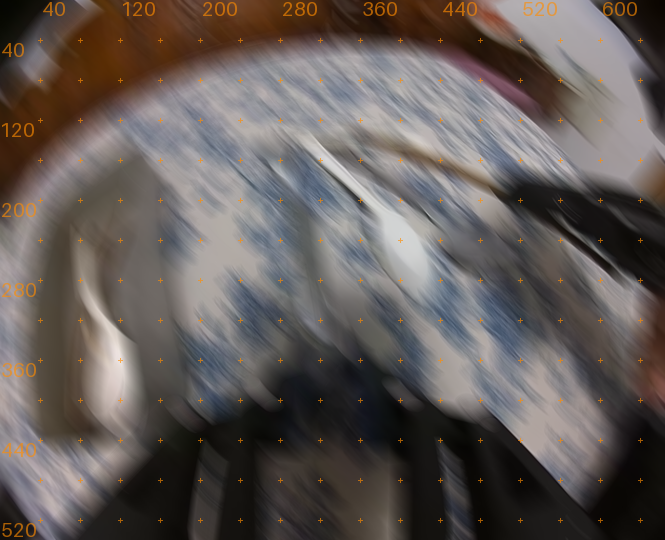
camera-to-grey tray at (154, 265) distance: 12.5 cm
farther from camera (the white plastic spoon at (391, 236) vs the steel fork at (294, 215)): The steel fork
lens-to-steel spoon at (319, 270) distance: 15.2 cm
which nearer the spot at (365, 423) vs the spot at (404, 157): The spot at (365, 423)
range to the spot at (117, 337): 11.1 cm
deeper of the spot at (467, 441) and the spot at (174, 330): The spot at (174, 330)
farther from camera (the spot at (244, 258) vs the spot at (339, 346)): The spot at (244, 258)
